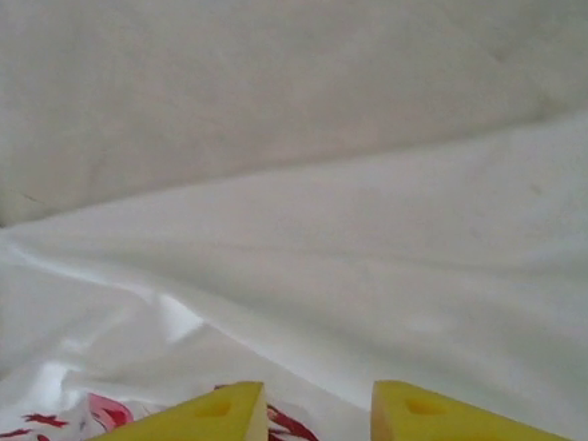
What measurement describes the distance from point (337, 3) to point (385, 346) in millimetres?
139

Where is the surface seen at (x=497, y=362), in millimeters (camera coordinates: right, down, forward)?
(74, 52, 190)

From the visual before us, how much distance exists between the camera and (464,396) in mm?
197

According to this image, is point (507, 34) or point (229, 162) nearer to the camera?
point (507, 34)

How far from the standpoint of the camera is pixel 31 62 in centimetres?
30.2

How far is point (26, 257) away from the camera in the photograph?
1.052ft

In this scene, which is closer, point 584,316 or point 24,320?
point 584,316

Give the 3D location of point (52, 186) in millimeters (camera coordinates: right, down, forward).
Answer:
(-138, -20, 303)

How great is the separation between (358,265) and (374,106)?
0.210 feet

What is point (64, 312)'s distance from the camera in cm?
30.6

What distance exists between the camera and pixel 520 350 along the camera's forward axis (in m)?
0.19

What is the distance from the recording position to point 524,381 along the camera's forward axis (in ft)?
0.61

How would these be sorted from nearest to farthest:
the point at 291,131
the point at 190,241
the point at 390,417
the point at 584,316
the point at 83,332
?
1. the point at 390,417
2. the point at 584,316
3. the point at 291,131
4. the point at 190,241
5. the point at 83,332

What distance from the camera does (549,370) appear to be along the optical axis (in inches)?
7.14

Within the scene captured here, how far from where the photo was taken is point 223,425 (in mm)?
75

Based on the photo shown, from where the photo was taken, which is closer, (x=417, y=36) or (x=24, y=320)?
(x=417, y=36)

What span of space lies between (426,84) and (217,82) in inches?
3.83

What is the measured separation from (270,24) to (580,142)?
0.13 m

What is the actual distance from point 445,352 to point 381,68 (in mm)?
112

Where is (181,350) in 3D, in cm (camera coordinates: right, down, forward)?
(-5.6, 6.5, 26.3)

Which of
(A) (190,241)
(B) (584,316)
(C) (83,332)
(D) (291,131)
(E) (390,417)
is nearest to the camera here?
(E) (390,417)

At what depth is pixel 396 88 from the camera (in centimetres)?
19.9

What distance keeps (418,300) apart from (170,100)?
0.15 metres
